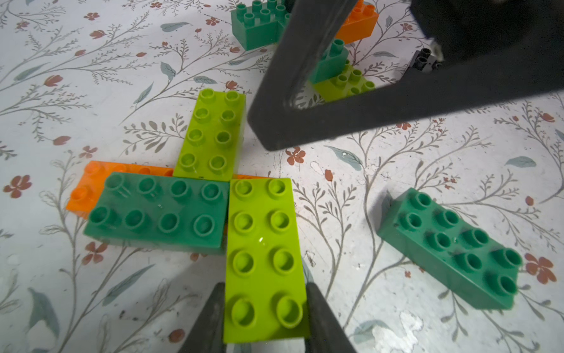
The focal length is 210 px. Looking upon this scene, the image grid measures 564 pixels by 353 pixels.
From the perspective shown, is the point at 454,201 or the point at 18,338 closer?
the point at 18,338

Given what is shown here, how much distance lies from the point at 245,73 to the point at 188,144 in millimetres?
120

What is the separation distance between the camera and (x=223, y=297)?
0.269ft

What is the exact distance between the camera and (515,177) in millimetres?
169

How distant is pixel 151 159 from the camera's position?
152 millimetres

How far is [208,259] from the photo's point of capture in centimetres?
12.6

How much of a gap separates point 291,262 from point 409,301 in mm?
87

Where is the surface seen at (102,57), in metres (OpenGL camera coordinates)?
(-0.180, 0.111, -0.200)

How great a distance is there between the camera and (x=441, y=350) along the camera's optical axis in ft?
0.384

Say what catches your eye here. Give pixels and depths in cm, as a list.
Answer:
- loose dark green brick (452, 248): 12.5 cm
- lime green brick (266, 248): 8.7 cm
- orange brick (85, 189): 11.1 cm

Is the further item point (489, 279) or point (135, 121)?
point (135, 121)

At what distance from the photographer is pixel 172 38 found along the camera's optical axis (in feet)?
0.726

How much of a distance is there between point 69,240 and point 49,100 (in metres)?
0.130

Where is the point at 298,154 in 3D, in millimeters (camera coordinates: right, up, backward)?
(12, 16, -163)

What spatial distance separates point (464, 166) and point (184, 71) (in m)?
0.250

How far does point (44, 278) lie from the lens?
0.370ft

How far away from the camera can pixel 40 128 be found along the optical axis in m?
0.157
